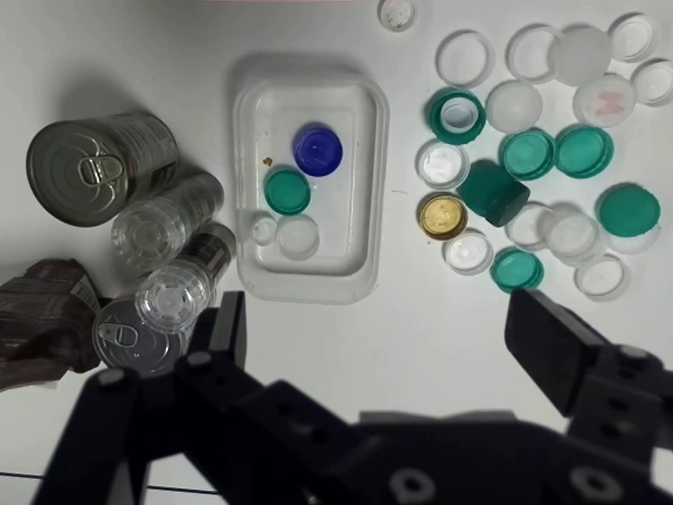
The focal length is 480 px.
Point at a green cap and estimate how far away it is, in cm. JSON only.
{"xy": [585, 148], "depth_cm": 37.9}
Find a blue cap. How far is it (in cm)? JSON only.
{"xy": [317, 146], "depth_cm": 40.3}
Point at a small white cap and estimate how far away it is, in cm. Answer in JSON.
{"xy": [607, 97], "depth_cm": 35.8}
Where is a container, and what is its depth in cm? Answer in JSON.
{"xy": [102, 160], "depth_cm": 32.7}
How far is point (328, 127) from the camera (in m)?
0.40
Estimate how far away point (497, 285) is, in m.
0.42
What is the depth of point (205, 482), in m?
0.55
